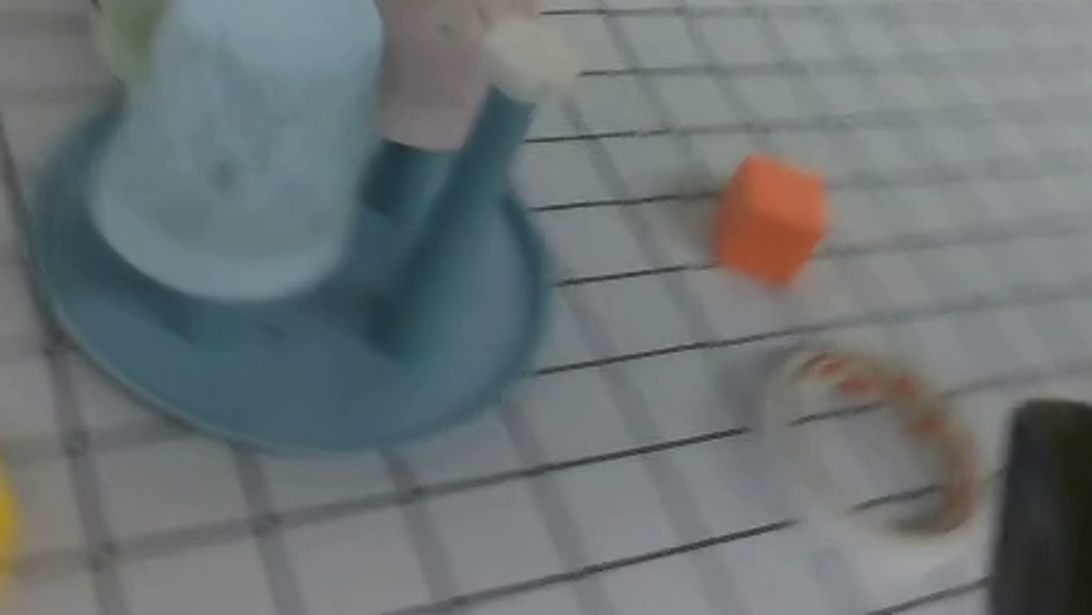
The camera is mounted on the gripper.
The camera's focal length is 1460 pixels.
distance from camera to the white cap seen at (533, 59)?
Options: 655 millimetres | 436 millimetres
436 millimetres
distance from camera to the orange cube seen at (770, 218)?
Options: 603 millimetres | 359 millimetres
603 millimetres
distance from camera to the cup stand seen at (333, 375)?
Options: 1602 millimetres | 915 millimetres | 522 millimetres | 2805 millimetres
522 millimetres
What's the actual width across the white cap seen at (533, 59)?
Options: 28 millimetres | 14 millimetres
28 millimetres
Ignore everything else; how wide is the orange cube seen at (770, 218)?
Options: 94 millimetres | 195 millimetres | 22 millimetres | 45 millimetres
45 millimetres
